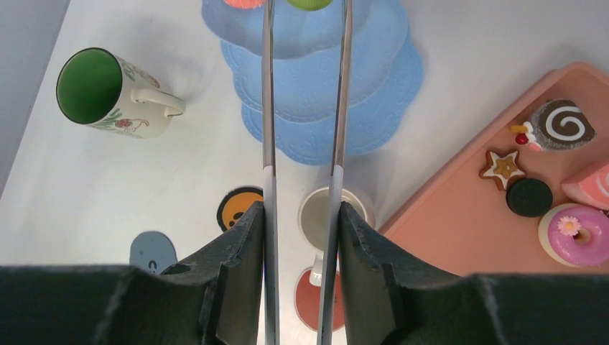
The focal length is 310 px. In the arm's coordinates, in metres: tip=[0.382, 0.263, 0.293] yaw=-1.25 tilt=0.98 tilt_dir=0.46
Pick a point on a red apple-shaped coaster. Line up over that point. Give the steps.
Red apple-shaped coaster: pixel (309, 318)
Where the gripper would land: (346, 199)
Gap right in the picture ≈ -0.052 m
Gap up in the picture ≈ -0.162 m
Picture right, in the arm's axes = (cos(yaw), sin(yaw)) = (cos(-1.25), sin(-1.25)) = (0.315, -0.949)
Picture up, in the arm's axes = (-sin(yaw), cos(yaw)) = (0.949, 0.315)
Move = gap right × picture right + gap up × picture up = -0.052 × (0.315, -0.949) + (-0.162) × (0.949, 0.315) = (-0.170, -0.002) m
Target = tip + move = (0.382, 0.263) + (-0.170, -0.002) = (0.212, 0.261) m
Distance to move = √((-0.170)² + (-0.002)²) = 0.170 m
Lined up already (within 0.02 m)? 0.170 ≥ 0.02, so no
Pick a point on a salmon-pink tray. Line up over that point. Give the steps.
Salmon-pink tray: pixel (455, 226)
Where the gripper would land: (346, 199)
Gap right in the picture ≈ 0.137 m
Gap up in the picture ≈ -0.033 m
Picture right, in the arm's axes = (cos(yaw), sin(yaw)) = (cos(-1.25), sin(-1.25)) = (0.315, -0.949)
Picture up, in the arm's axes = (-sin(yaw), cos(yaw)) = (0.949, 0.315)
Move = gap right × picture right + gap up × picture up = 0.137 × (0.315, -0.949) + (-0.033) × (0.949, 0.315) = (0.012, -0.140) m
Target = tip + move = (0.382, 0.263) + (0.012, -0.140) = (0.394, 0.123) m
Distance to move = √(0.012² + (-0.140)²) = 0.141 m
Lined up already (within 0.02 m)? 0.141 ≥ 0.02, so no
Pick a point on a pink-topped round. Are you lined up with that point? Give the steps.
Pink-topped round: pixel (574, 224)
Where the gripper would land: (346, 199)
Gap right in the picture ≈ 0.246 m
Gap up in the picture ≈ -0.026 m
Picture right, in the arm's axes = (cos(yaw), sin(yaw)) = (cos(-1.25), sin(-1.25)) = (0.315, -0.949)
Picture up, in the arm's axes = (-sin(yaw), cos(yaw)) = (0.949, 0.315)
Move = gap right × picture right + gap up × picture up = 0.246 × (0.315, -0.949) + (-0.026) × (0.949, 0.315) = (0.053, -0.242) m
Target = tip + move = (0.382, 0.263) + (0.053, -0.242) = (0.435, 0.021) m
Distance to move = √(0.053² + (-0.242)²) = 0.248 m
Lined up (within 0.02 m)? 0.248 ≥ 0.02, so no
